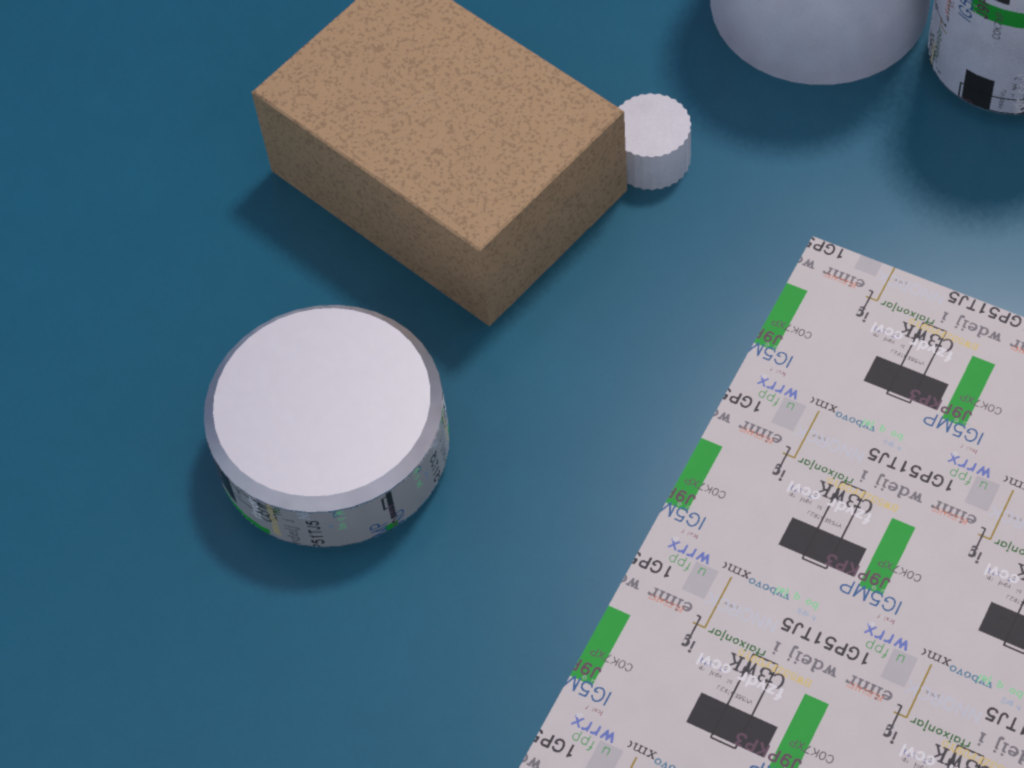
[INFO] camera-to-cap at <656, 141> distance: 86 cm
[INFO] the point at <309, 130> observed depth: 84 cm
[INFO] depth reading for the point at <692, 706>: 77 cm
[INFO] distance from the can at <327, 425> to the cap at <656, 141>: 18 cm
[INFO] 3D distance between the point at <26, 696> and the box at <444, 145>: 25 cm
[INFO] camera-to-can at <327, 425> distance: 79 cm
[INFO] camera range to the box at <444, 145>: 83 cm
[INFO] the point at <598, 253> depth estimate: 86 cm
